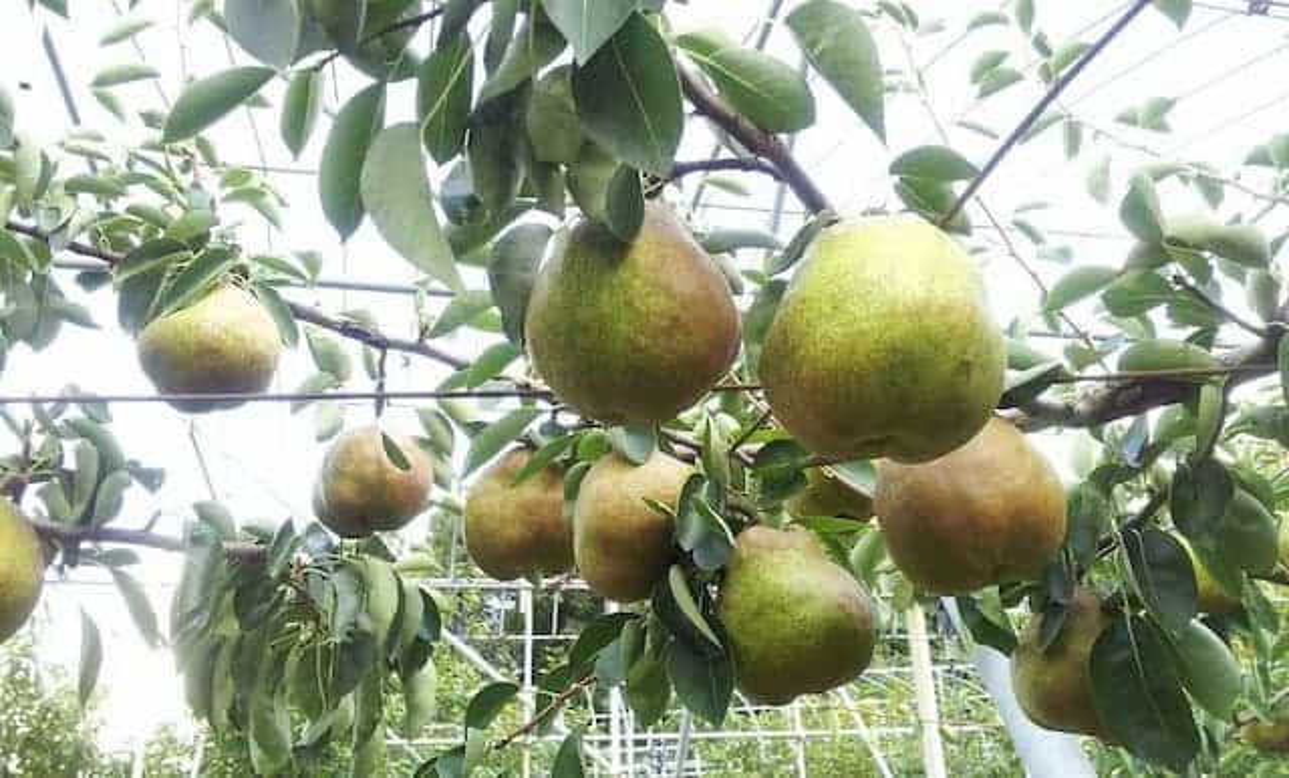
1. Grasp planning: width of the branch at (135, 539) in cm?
0.9cm
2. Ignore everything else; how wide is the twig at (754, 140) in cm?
1.1cm
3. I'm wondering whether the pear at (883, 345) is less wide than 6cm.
No
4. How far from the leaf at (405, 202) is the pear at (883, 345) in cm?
20.3cm
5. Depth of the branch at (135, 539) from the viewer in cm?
119.6cm
